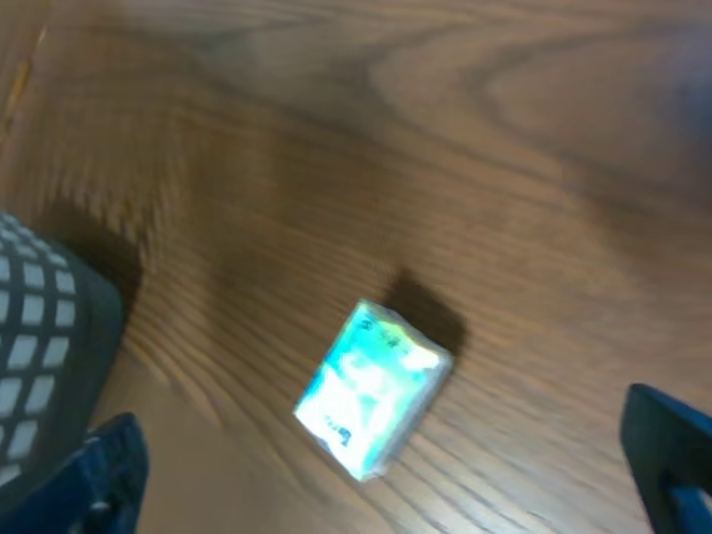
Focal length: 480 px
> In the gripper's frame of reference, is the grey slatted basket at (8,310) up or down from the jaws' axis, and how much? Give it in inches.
3.6 inches down
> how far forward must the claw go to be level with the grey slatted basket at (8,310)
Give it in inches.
roughly 8.1 inches
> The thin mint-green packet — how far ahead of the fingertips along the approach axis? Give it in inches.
roughly 4.6 inches
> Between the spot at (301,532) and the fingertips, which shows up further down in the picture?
the spot at (301,532)
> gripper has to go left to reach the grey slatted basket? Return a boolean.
true
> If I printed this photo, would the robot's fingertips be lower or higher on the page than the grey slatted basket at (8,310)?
lower
